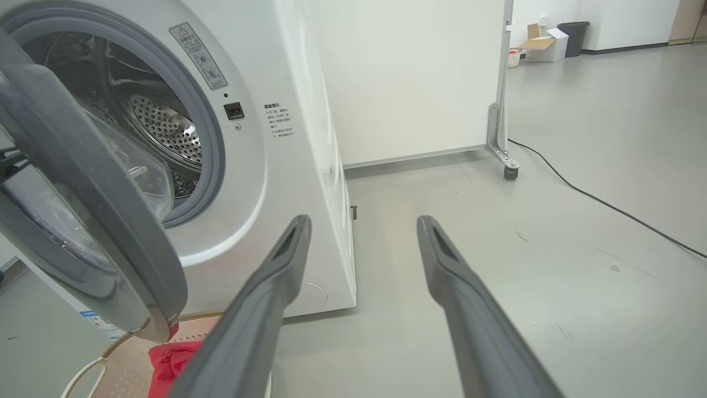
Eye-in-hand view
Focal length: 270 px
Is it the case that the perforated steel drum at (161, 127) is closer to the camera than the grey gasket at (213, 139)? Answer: no
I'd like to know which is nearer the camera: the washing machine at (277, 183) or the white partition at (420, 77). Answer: washing machine
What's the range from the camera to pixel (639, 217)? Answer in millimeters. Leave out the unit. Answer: 681
